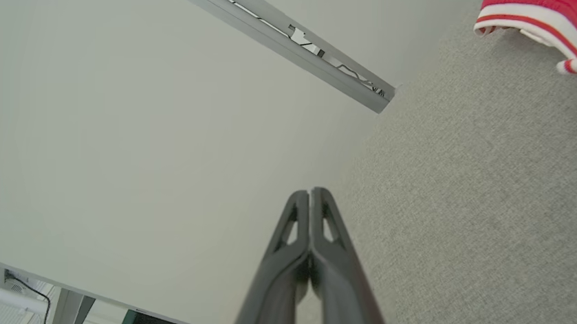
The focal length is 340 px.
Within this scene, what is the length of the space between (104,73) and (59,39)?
9.8 cm

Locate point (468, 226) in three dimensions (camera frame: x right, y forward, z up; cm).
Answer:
(11.4, 20.9, -4.1)

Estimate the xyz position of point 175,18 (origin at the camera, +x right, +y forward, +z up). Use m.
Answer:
(-0.219, 0.668, 0.277)

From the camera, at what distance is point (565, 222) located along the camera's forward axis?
0.16 m

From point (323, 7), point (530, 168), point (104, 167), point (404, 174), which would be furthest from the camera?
point (104, 167)

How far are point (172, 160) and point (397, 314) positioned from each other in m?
0.71

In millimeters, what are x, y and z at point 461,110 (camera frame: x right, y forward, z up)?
(141, 271, 42)

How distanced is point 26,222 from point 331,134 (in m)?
0.86

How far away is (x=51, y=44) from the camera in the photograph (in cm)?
69.7

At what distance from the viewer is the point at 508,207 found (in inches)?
7.51

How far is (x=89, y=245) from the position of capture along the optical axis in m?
0.98

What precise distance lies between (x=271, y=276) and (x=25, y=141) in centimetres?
96.3

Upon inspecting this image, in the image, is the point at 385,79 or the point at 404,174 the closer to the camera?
the point at 404,174

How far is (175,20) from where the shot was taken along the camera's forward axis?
66.9 centimetres

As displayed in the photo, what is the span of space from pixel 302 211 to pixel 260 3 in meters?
0.64

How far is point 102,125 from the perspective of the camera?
31.04 inches

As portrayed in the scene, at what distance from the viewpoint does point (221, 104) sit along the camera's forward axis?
0.75m

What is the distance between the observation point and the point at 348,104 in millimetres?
743

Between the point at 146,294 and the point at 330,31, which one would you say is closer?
the point at 330,31

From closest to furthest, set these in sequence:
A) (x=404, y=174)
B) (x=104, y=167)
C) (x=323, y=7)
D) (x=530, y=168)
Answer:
(x=530, y=168), (x=404, y=174), (x=323, y=7), (x=104, y=167)

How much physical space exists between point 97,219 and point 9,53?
0.44 metres

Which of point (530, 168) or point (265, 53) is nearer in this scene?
point (530, 168)

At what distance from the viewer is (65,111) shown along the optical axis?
77.0 centimetres
